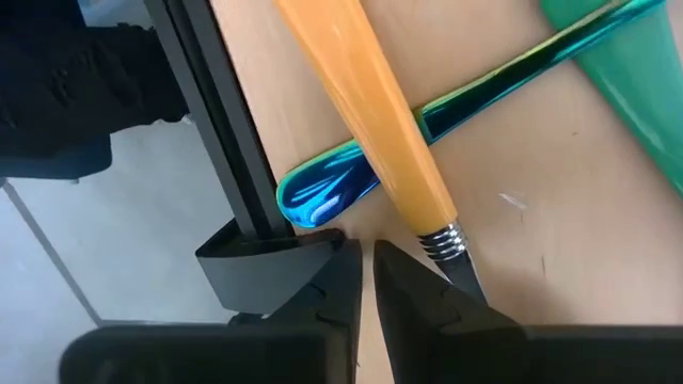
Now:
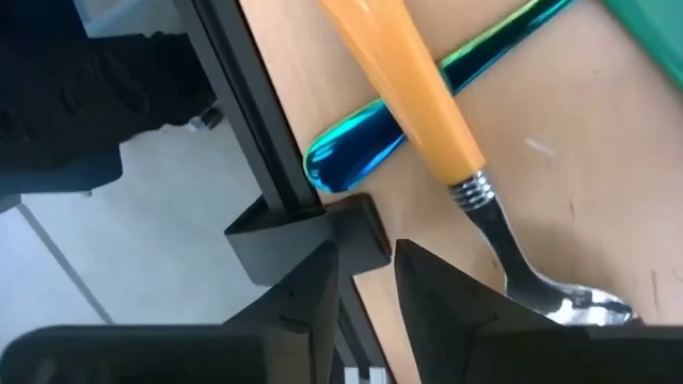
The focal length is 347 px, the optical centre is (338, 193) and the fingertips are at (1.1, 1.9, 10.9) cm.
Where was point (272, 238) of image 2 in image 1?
[245, 266]
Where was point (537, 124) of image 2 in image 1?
[512, 179]
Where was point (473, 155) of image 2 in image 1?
[446, 207]
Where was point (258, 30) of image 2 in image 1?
[239, 60]
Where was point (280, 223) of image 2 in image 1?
[253, 252]
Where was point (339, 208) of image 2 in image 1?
[313, 242]
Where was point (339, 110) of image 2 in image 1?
[316, 145]
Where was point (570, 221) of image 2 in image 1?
[540, 274]
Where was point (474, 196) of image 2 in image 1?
[445, 248]
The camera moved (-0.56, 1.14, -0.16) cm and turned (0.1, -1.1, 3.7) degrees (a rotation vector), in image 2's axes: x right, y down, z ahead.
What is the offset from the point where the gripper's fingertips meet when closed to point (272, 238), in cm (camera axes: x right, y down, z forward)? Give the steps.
In image 1: (245, 266)
Lens distortion: small
With the camera's turn undone = (245, 266) rotated by (-0.1, 1.1, -3.7) degrees = (257, 272)
Parallax in y = 272 - 238 = 34 px
Pixels from centre = 272 - 193 = 79 px
Depth = (focal length × move down - pixels from centre × move ahead) / parallax = (347 × 1.14 - 79 × (-0.16)) / 34 = (395.58 - (-12.64)) / 34 = 408.22 / 34 = 12.0 cm
Right of the camera = (x - centre x) × depth / focal length = (272 - 338) × 12.0 / 347 = -2.3 cm
Down from the camera = (y - centre y) × depth / focal length = (238 - 193) × 12.0 / 347 = 1.6 cm
From the fingertips = (right, down, depth) - fingertips = (-2.3, 1.6, 12.0) - (1.1, 1.9, 10.9) = (-3.4, -0.3, 1.1) cm
If I closed now, would that point be between the fingertips? maybe
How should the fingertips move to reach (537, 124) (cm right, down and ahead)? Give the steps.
In image 1: (512, 179)
Lens distortion: small
With the camera's turn undone = (512, 179) rotated by (-0.1, 1.1, -3.7) degrees = (519, 168)
Parallax in y = 168 - 124 = 44 px
Pixels from centre = 168 - 193 = -25 px
Depth = (focal length × move down - pixels from centre × move ahead) / parallax = (347 × 1.14 - (-25) × (-0.16)) / 44 = (395.58 - 4) / 44 = 391.58 / 44 = 8.9 cm
Right of the camera = (x - centre x) × depth / focal length = (537 - 338) × 8.9 / 347 = 5.1 cm
Down from the camera = (y - centre y) × depth / focal length = (124 - 193) × 8.9 / 347 = -1.8 cm
From the fingertips = (right, down, depth) - fingertips = (5.1, -1.8, 8.9) - (1.1, 1.9, 10.9) = (4.0, -3.7, -2.0) cm
If I closed now, would that point be between the fingertips? no
